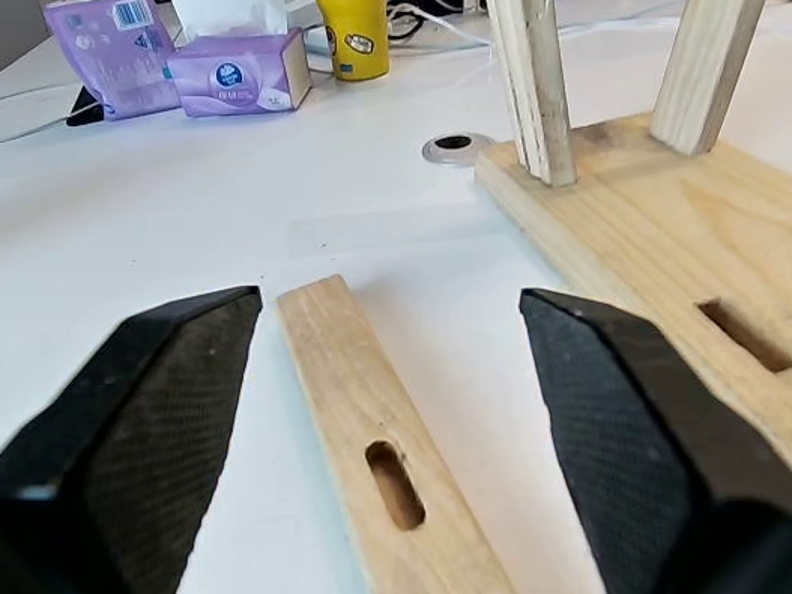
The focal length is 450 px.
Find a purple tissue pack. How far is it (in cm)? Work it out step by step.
Location: (110, 32)
Edges: (77, 72), (166, 31)
Apparent size = √((166 - 77)² + (72 - 31)²) = 98 px
Actual size ≈ 9.7 cm
Depth = focal length × actual size / apparent size = 450 × 9.7 / 98 = 44.5 cm
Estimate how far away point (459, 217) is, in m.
0.278
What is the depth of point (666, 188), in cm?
23.9
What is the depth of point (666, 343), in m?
0.067
